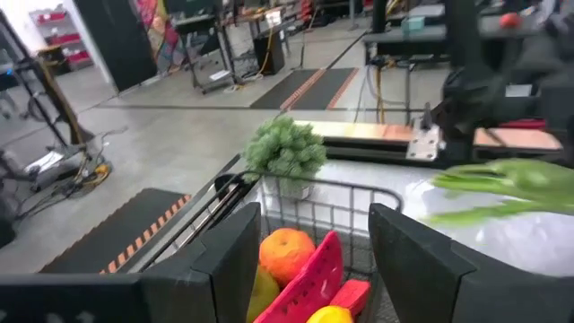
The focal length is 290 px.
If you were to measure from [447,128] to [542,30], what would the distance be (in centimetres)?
77.8

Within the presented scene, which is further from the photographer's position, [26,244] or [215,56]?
[215,56]

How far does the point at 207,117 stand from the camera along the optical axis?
10.740 feet

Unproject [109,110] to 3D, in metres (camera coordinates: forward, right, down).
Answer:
(4.124, -2.573, -0.763)

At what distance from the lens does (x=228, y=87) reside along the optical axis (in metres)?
4.04

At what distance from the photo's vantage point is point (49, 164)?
2588mm

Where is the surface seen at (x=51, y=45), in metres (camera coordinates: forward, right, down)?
(4.548, -3.768, -1.880)

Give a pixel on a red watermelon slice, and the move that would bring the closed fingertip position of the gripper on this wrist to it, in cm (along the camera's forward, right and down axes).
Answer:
[308,280], offset (20.7, 1.1, 10.8)

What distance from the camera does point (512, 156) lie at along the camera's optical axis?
49.5 centimetres

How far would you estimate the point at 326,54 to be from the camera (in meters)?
4.51

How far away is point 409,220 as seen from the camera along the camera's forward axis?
3.46 inches

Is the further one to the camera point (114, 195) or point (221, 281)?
point (114, 195)

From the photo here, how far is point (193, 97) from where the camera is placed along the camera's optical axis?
397.8cm

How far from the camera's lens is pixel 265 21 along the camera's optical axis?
4.20 meters

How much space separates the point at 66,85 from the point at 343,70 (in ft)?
15.65

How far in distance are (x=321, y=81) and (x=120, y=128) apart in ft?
8.18

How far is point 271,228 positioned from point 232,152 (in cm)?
205.3

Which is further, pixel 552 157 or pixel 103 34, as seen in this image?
pixel 103 34
